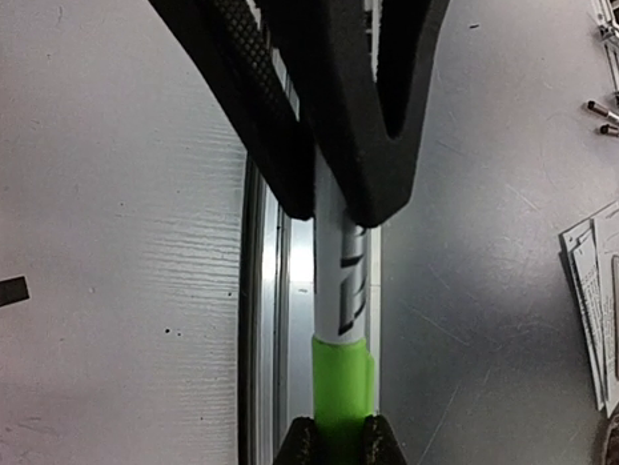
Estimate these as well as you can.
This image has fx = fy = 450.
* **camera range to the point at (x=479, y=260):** 36.4 cm
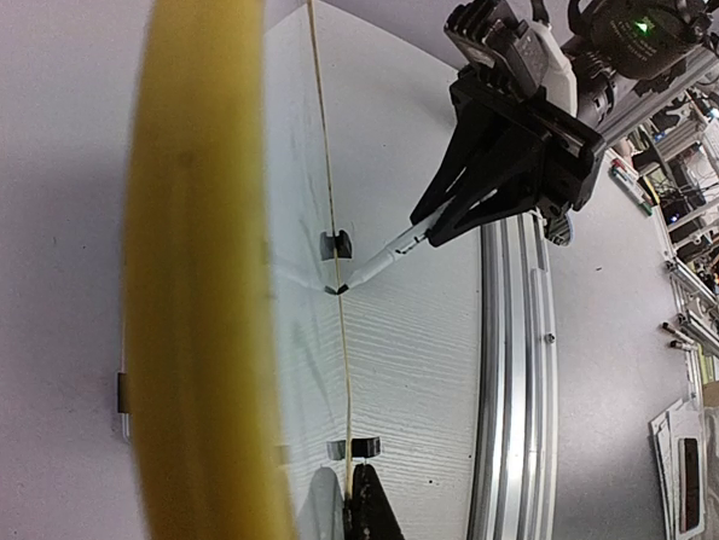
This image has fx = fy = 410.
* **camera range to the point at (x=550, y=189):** 23.6 cm
